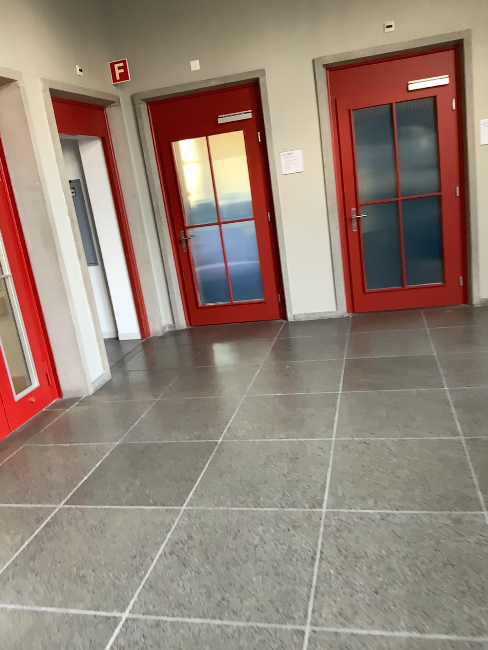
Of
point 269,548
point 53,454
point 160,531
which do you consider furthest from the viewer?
point 53,454

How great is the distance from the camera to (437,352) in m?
4.23

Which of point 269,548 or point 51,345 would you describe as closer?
point 269,548

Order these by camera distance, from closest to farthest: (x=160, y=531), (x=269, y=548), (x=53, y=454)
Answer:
1. (x=269, y=548)
2. (x=160, y=531)
3. (x=53, y=454)

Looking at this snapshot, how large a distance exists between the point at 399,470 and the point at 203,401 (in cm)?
164

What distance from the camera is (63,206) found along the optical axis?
14.0 ft

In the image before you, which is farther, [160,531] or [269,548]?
[160,531]

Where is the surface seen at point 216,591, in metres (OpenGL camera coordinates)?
(-0.11, -1.03, -2.08)

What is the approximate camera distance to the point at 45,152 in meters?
4.06

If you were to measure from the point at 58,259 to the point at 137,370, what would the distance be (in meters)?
1.20

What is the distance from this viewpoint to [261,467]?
2936mm

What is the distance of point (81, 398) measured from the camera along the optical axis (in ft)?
14.2

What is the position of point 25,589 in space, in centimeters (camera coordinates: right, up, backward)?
(-91, -111, -226)

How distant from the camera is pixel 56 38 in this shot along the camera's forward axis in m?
4.37

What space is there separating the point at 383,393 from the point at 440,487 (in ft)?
3.76

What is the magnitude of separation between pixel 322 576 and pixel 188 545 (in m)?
0.61

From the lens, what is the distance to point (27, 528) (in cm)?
268

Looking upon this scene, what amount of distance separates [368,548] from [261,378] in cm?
213

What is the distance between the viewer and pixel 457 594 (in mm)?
1927

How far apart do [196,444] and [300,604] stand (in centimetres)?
145

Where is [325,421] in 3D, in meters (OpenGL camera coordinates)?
(0.50, -0.61, -3.37)

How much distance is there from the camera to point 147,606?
2.06 meters
